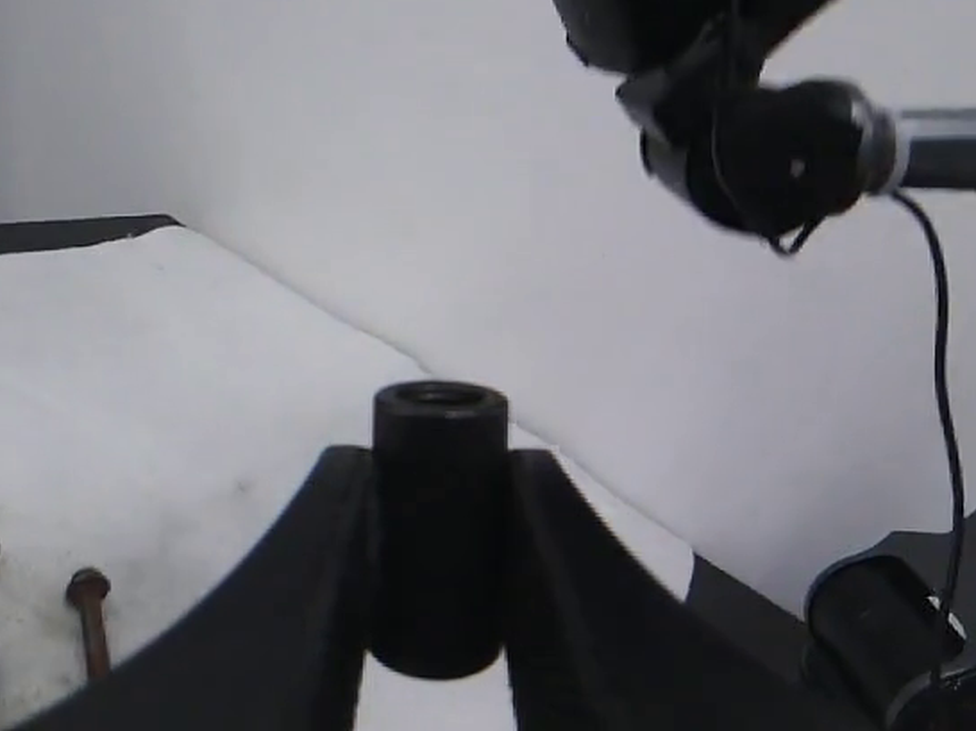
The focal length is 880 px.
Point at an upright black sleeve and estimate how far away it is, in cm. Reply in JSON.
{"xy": [435, 576], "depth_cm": 10.4}
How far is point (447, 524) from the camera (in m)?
0.104
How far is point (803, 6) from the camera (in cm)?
30.7
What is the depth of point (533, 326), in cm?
79.6
